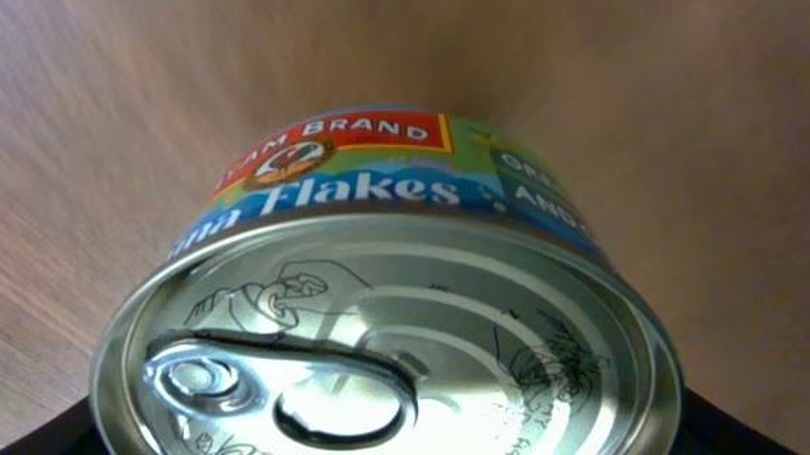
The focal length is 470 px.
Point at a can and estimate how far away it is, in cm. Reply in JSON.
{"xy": [387, 309], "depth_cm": 6.0}
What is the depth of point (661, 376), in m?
0.06
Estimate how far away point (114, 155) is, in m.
0.11
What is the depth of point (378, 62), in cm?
11.0
